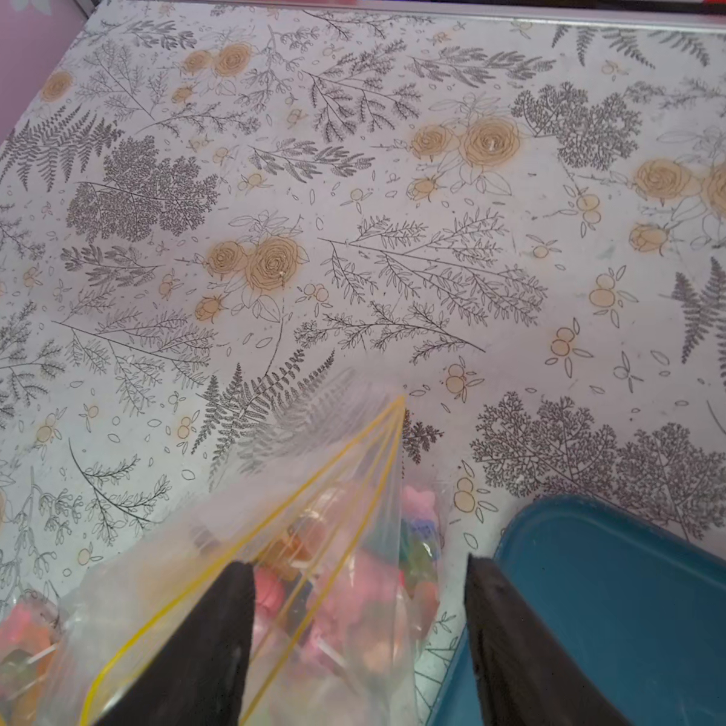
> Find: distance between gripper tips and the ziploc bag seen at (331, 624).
Roughly 112 millimeters
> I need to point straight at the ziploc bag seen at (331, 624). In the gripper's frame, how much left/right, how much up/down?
14 millimeters left; 98 millimeters down
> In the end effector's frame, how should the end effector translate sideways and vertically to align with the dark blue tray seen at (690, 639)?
140 millimeters right; 89 millimeters down
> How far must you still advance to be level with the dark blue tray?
Roughly 43 millimeters
